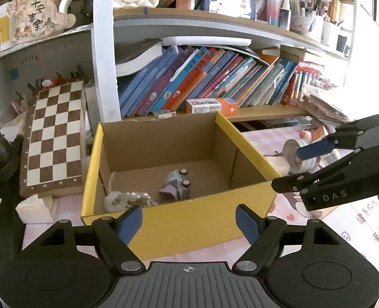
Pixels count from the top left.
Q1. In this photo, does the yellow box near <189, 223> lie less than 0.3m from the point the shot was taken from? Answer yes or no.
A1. Yes.

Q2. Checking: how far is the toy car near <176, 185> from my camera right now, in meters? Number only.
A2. 0.330

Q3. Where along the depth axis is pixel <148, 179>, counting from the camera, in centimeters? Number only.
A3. 39.1

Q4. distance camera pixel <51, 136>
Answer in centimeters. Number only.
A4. 33.2

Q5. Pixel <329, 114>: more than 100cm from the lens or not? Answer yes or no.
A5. No.

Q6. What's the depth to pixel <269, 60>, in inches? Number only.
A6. 22.8

